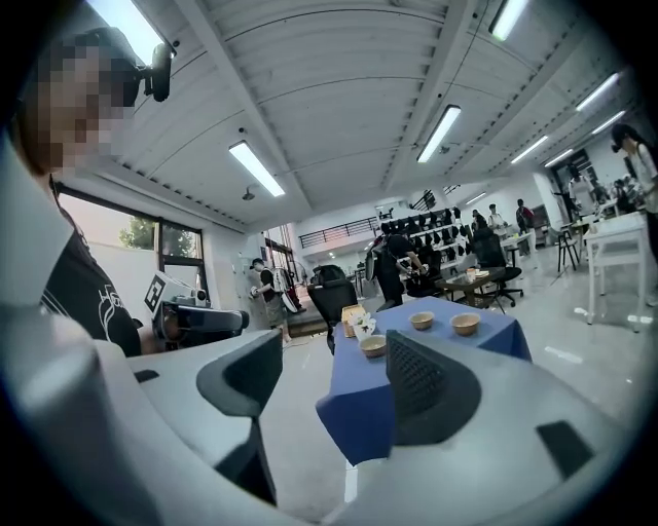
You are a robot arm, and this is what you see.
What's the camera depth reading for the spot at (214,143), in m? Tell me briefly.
From where the picture was taken, the spot at (214,143) is about 1.34 m away.
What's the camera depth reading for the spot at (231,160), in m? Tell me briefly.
From where the picture was taken, the spot at (231,160) is about 1.73 m away.
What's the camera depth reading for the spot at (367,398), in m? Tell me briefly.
From where the picture was taken, the spot at (367,398) is about 0.34 m away.
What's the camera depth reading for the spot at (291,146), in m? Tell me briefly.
From where the picture was taken, the spot at (291,146) is about 1.88 m away.
